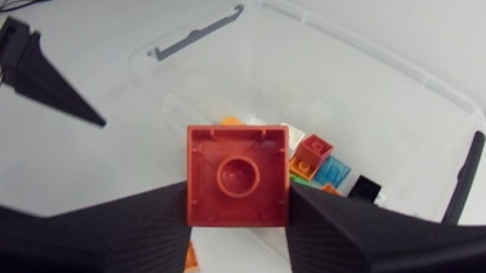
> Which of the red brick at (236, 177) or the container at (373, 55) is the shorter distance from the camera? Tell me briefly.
The red brick is closer to the camera.
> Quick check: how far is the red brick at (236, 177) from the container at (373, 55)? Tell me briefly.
My estimate is 0.244 metres.
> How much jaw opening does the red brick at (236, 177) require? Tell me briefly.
0.031 metres wide.
